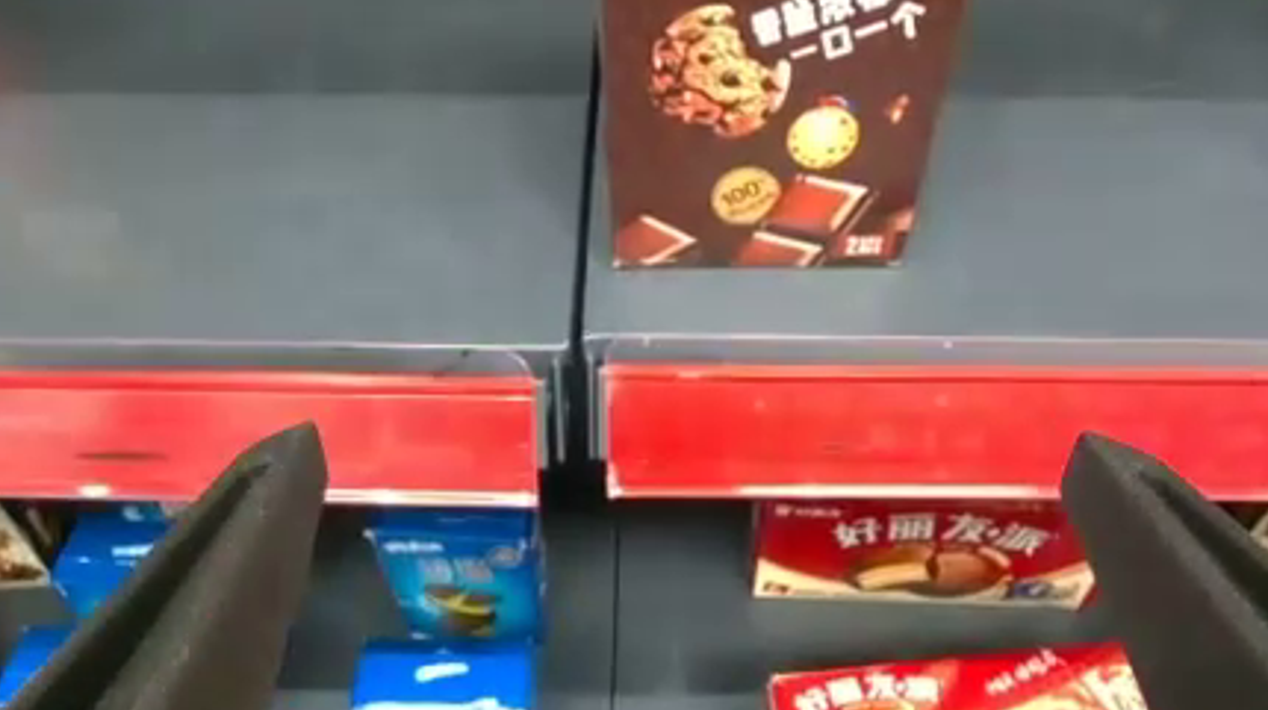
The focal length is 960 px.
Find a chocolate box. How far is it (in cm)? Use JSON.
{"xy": [777, 57], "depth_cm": 28.5}
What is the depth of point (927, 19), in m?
0.278
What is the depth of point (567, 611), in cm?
72.6
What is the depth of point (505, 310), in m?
0.321
